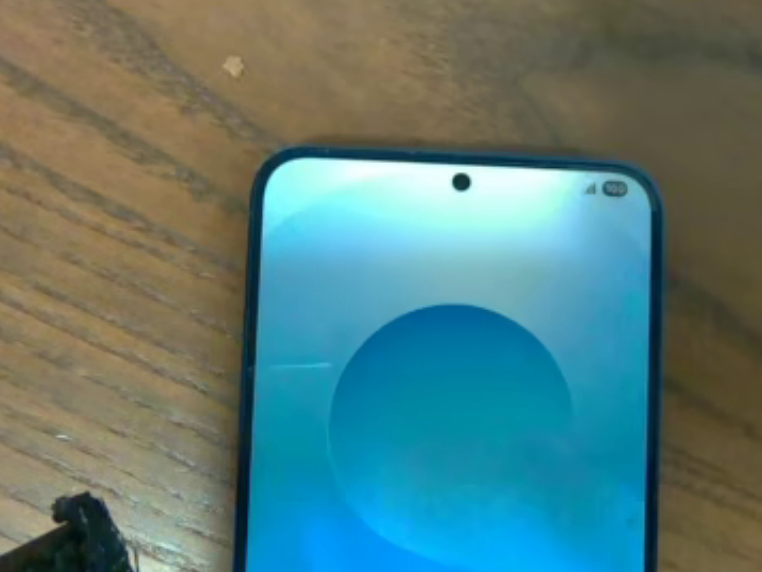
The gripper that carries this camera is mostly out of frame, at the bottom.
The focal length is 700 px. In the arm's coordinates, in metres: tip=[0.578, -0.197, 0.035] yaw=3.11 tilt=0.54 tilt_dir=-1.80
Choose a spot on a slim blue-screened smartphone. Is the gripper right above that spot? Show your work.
Slim blue-screened smartphone: at (445, 513)
Where the gripper would land: (427, 522)
Offset right in the picture ≈ 0.003 m
Offset up in the picture ≈ 0.001 m
Picture right, in the arm's axes = (cos(yaw), sin(yaw)) = (cos(3.11), sin(3.11)) = (-1.000, 0.032)
Picture up, in the arm's axes = (-sin(yaw), cos(yaw)) = (-0.032, -1.000)
Move = offset right × picture right + offset up × picture up = 0.003 × (-1.000, 0.032) + 0.001 × (-0.032, -1.000) = (-0.003, -0.001) m
Goal = tip + move = (0.578, -0.197) + (-0.003, -0.001) = (0.575, -0.198) m
Length of the move = √((-0.003)² + (-0.001)²) = 0.003 m
Lined up (within 0.02 m)? 0.003 < 0.02, so yes
